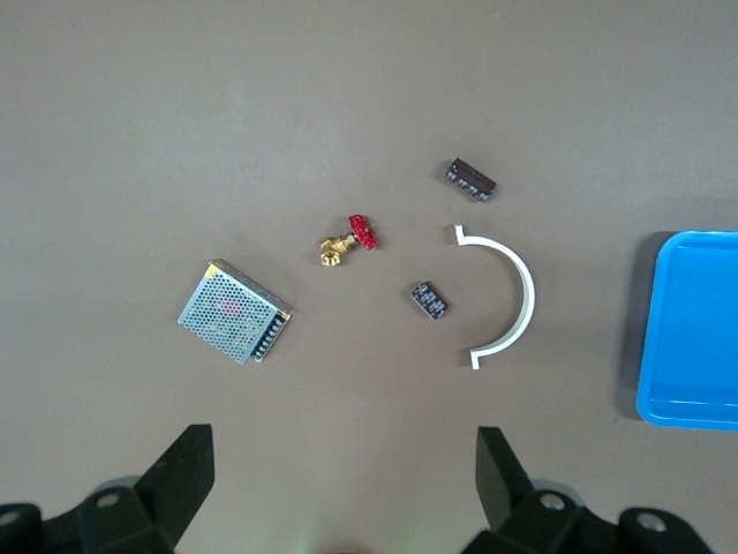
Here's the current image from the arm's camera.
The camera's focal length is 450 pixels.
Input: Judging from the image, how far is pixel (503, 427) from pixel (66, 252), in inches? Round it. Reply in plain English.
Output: From pixel (503, 427) to pixel (66, 252) it is 27 inches.
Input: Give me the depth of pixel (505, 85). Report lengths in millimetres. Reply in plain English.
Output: Relative to the camera, pixel (505, 85) sits at a depth of 568 millimetres.
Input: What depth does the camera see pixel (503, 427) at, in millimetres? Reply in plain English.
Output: From the viewpoint of this photo, pixel (503, 427) is 650 millimetres away.
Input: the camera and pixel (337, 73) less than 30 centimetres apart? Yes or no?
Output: No.
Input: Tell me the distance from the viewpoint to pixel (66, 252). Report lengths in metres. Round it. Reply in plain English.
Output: Relative to the camera, pixel (66, 252) sits at a depth of 0.65 metres.
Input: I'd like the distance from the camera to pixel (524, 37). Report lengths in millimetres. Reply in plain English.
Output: The camera sees pixel (524, 37) at a depth of 556 millimetres.
